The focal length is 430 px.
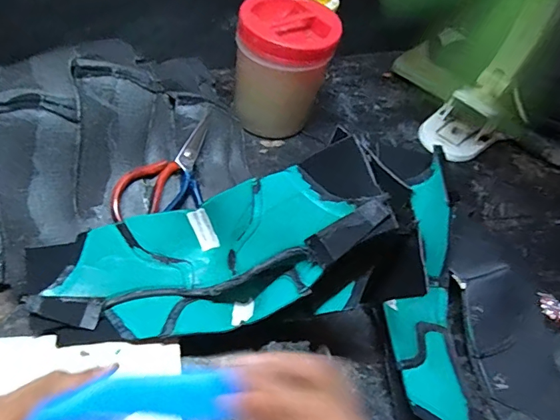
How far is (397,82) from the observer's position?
0.76 metres

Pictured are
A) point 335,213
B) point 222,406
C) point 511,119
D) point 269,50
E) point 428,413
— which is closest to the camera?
point 222,406

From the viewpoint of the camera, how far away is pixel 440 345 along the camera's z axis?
453 mm

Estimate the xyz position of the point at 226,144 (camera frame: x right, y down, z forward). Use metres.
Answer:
(-0.071, -0.083, 0.564)

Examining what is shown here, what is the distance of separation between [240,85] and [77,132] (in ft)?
0.77

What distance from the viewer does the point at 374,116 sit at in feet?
2.28

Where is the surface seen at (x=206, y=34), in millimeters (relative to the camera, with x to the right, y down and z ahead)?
(-116, -264, 685)

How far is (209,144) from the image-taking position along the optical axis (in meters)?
0.54

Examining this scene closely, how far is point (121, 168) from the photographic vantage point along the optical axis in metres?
0.46

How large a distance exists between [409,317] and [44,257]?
374 millimetres

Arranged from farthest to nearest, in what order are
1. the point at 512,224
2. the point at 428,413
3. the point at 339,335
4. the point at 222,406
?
the point at 512,224 → the point at 339,335 → the point at 428,413 → the point at 222,406

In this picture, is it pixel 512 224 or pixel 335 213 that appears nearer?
pixel 335 213

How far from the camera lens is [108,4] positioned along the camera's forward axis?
58.2cm

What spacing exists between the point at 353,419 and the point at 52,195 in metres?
0.35

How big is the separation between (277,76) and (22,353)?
432 millimetres

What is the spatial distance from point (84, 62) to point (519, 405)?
0.54 m

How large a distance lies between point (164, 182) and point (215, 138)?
10.2cm

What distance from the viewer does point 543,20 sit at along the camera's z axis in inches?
22.65

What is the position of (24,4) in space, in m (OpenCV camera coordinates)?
(-0.331, -0.265, 0.547)

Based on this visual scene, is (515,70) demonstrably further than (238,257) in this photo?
Yes

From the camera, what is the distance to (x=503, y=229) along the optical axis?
0.60 meters

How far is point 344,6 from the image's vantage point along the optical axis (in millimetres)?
747

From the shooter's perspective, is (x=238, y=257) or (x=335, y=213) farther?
(x=238, y=257)
